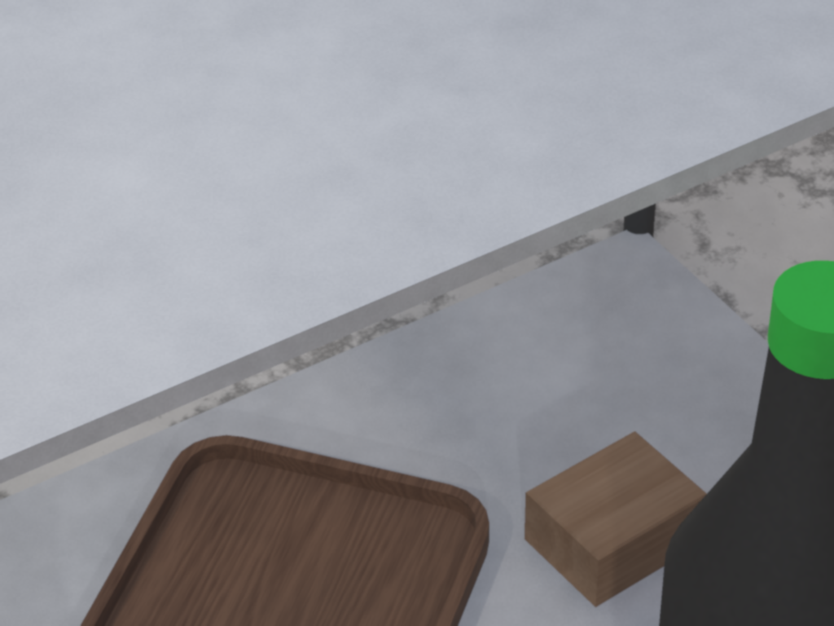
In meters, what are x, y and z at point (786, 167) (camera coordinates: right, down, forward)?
(0.186, -0.073, 1.142)

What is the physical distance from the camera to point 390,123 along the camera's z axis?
655 mm

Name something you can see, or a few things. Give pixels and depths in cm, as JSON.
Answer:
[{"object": "block", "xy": [610, 517], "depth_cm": 91.6}]

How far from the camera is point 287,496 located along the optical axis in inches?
37.96

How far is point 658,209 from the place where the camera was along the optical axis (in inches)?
44.08

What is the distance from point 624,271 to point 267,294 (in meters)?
0.492

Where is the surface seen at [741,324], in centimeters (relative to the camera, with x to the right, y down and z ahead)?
(15.0, 0.5, 104.5)

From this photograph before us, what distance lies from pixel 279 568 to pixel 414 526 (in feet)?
0.197

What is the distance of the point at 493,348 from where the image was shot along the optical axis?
1.035 m

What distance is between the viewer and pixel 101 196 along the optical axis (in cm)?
63.2

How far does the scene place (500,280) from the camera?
108.2 cm

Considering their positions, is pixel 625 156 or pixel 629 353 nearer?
pixel 625 156

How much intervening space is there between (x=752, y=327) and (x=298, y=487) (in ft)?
0.769

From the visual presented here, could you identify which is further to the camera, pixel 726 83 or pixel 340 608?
pixel 340 608

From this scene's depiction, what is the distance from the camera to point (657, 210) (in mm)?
1119

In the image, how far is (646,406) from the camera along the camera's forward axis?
1006 millimetres

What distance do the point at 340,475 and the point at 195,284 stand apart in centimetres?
37.1

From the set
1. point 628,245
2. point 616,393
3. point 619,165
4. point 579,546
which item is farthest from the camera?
point 628,245
